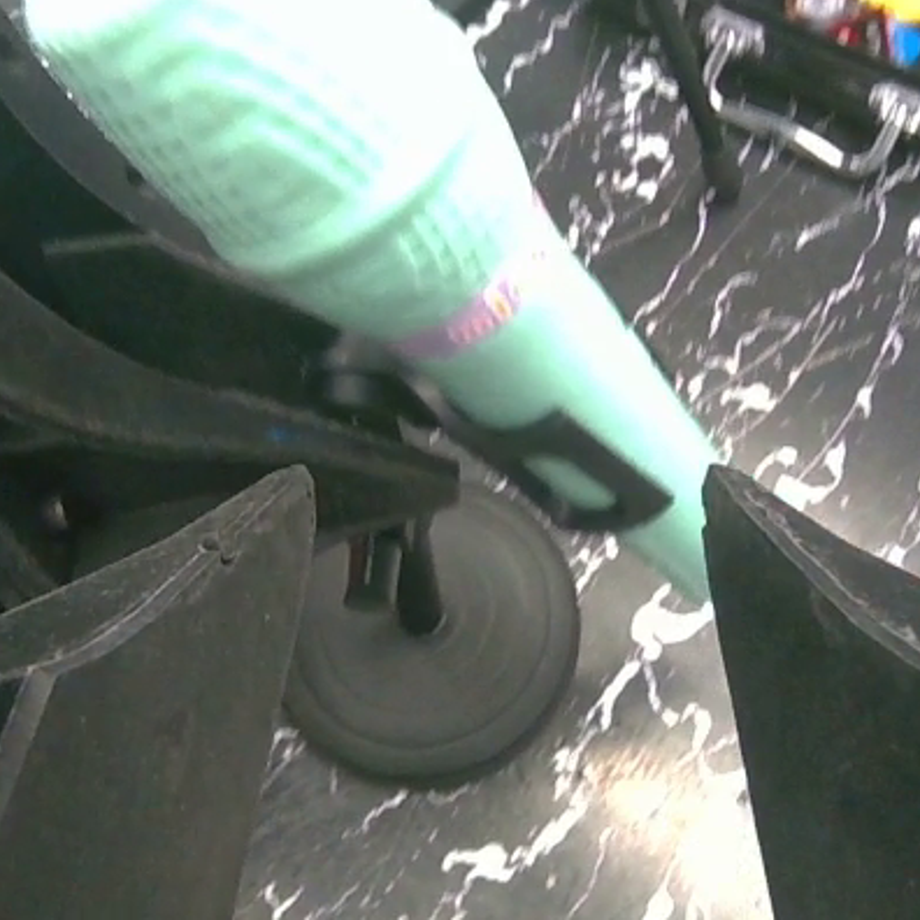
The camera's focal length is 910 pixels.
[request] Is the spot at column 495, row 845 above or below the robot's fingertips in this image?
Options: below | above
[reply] below
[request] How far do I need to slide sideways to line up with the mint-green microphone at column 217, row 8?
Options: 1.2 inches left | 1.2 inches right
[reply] 1.2 inches left
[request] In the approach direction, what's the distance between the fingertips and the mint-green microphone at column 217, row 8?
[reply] 0.3 inches.
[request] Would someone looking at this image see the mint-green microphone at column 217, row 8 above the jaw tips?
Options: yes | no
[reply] yes
